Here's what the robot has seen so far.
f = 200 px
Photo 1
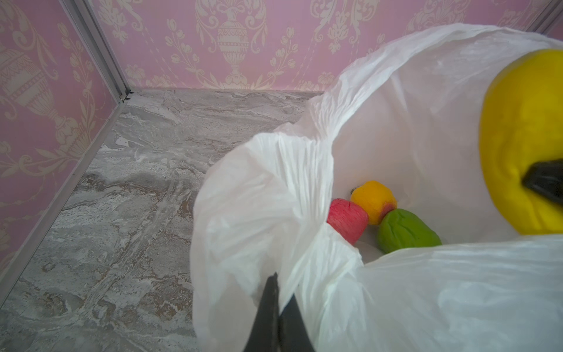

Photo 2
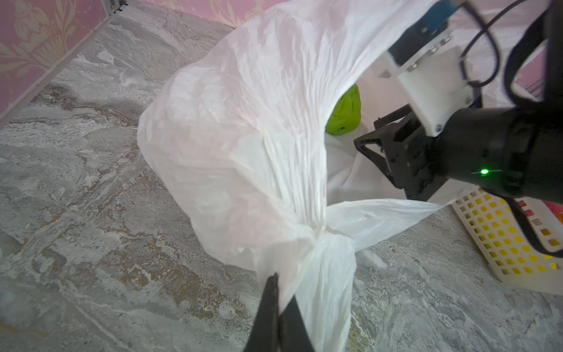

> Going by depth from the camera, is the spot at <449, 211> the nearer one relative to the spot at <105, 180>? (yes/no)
No
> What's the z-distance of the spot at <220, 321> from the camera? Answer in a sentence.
In camera coordinates, the spot at <220, 321> has a depth of 185 millimeters.
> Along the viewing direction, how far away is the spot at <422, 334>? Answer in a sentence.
The spot at <422, 334> lies at roughly 220 millimeters from the camera.
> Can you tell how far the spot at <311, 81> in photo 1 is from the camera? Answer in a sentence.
The picture puts the spot at <311, 81> in photo 1 at a depth of 627 millimeters.
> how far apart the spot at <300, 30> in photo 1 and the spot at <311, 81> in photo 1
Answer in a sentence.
The distance separating the spot at <300, 30> in photo 1 and the spot at <311, 81> in photo 1 is roughly 140 millimeters.
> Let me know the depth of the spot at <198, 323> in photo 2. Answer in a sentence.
By my estimate, the spot at <198, 323> in photo 2 is 181 millimeters from the camera.
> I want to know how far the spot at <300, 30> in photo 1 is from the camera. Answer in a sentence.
The camera is separated from the spot at <300, 30> in photo 1 by 523 millimeters.
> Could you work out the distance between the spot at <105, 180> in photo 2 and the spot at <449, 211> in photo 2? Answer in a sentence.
The segment joining the spot at <105, 180> in photo 2 and the spot at <449, 211> in photo 2 has a length of 490 millimeters.
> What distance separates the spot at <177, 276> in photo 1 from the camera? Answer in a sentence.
The spot at <177, 276> in photo 1 has a depth from the camera of 273 millimeters.
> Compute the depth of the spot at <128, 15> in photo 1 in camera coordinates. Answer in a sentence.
The z-distance from the camera to the spot at <128, 15> in photo 1 is 463 millimeters.
